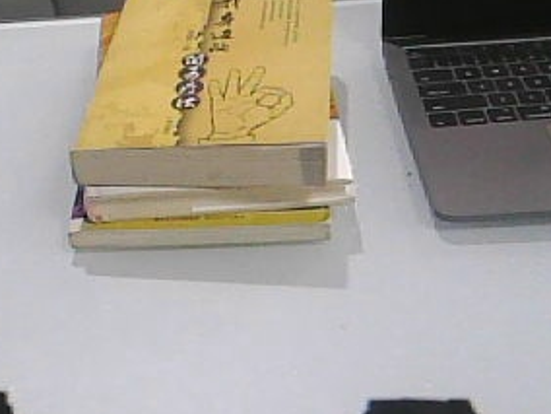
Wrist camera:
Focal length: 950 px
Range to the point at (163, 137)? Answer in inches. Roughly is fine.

The camera is 21 inches from the point at (163, 137).

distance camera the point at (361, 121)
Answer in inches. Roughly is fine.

Depth: 26 inches.

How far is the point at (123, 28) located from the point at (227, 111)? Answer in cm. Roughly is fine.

Roughly 14 centimeters.

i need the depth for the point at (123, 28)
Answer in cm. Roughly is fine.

It's about 64 centimeters away.

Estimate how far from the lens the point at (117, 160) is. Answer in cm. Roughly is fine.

About 53 centimeters.

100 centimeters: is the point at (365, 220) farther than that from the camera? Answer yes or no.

no

